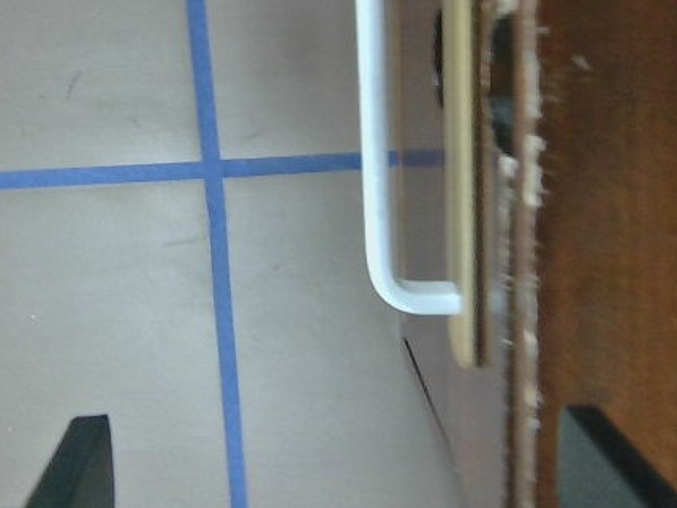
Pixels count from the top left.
Q1. Depth to the white bar handle seen at <407, 295>, please. Report lengths in inches. Roughly is fine.
A1. 10 in

Q2. For this frame, decide whether the end effector is aligned with the white bar handle seen at <407, 295> to within 0.57 in. (yes/no)
A2. no

